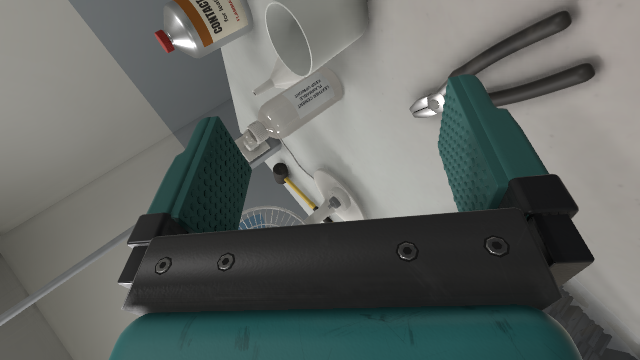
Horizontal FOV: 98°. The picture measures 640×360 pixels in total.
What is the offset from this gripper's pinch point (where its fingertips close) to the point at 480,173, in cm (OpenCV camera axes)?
(4.2, 2.0, -4.5)

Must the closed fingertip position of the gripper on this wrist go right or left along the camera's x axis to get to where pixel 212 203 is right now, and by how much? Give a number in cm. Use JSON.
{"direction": "left", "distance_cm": 4.9}

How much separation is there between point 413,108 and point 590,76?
6.55 inches

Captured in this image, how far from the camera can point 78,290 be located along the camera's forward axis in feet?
7.914

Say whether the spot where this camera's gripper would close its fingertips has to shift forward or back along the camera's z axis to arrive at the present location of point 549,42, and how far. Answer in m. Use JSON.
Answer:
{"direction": "forward", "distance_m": 0.083}

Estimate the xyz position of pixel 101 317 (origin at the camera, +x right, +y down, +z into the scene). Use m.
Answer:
(-1.863, 1.172, 2.391)

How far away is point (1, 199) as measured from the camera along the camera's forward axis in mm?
2107

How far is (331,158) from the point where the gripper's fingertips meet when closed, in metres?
0.555

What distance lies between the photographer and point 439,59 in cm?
29.2

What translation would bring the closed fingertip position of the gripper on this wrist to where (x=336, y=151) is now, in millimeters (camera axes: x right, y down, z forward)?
(32, -42, 505)

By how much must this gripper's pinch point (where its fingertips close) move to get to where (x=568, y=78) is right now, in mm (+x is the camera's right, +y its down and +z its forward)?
(176, -52, 76)

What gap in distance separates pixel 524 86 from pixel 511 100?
0.58 inches

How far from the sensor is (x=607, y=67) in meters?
0.195

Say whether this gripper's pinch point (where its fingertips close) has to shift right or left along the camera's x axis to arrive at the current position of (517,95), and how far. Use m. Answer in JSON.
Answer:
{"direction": "right", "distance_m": 0.163}

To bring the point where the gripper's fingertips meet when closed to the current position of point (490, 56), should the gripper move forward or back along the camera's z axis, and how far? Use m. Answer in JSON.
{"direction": "forward", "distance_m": 0.108}

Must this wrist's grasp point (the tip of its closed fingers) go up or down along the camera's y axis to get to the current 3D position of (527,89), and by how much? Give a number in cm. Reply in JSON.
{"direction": "up", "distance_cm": 5.2}

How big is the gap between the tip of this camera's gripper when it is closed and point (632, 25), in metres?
0.207

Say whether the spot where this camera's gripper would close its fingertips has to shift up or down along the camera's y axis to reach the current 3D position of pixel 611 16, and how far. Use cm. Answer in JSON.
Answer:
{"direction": "up", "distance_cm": 8.2}

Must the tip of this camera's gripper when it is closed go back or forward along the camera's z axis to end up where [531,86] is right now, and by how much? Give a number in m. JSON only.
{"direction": "forward", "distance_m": 0.100}
